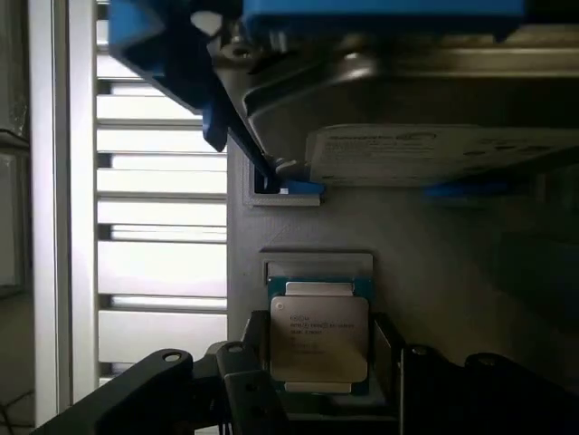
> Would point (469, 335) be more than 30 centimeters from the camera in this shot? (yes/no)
no
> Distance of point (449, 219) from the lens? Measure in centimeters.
18.4 centimeters
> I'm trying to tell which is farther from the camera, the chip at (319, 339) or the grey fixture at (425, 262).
the grey fixture
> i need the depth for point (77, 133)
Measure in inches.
7.8 inches
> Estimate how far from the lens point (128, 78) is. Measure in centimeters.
19.4 centimeters
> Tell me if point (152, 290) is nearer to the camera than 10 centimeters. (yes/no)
no
